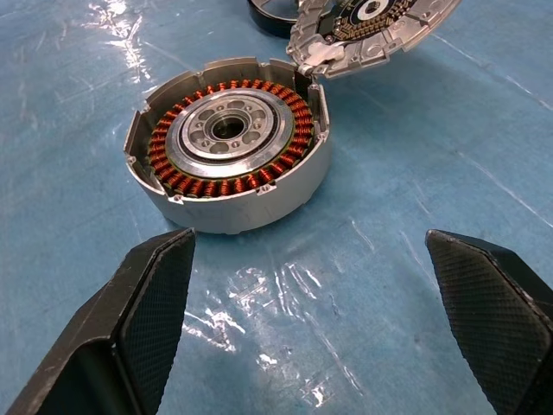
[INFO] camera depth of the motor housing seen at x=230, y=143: 5.9 inches
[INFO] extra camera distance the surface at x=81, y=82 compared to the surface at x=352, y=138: 3.2 inches
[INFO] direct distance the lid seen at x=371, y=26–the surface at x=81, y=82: 8.6 inches
